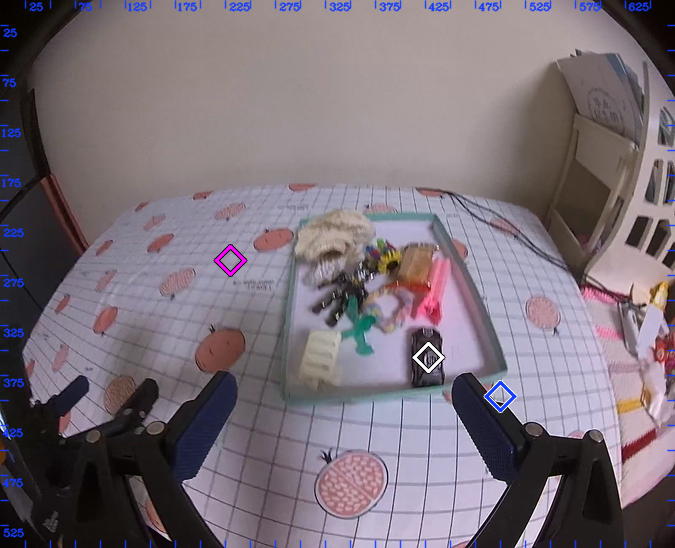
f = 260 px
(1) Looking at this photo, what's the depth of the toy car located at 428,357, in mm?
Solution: Close to 243 millimeters.
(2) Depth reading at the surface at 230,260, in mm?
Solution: About 407 millimeters from the camera.
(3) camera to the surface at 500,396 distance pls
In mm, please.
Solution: It's about 236 millimeters away.
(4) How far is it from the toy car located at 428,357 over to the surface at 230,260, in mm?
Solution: Around 343 millimeters.
